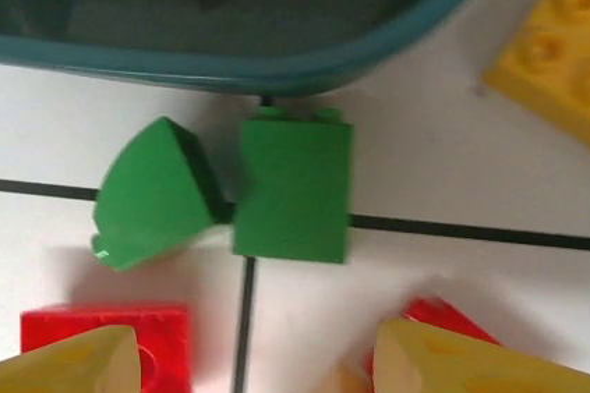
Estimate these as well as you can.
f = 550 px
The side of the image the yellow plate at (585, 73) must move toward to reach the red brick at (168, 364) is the left.
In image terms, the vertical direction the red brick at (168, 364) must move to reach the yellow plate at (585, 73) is up.
